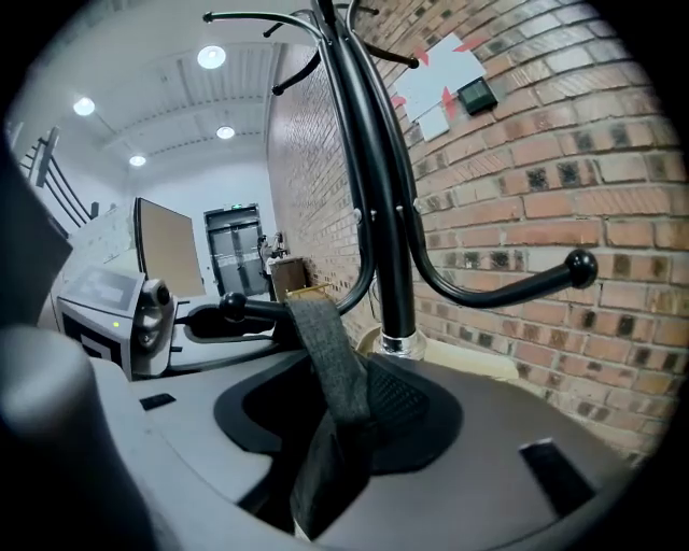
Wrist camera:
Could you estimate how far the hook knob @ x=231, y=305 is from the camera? 0.10m
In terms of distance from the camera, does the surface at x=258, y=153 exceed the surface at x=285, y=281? yes
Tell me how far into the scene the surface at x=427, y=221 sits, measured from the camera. 0.48m
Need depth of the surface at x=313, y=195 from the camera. 1.34m
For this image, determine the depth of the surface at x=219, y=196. 4.10m
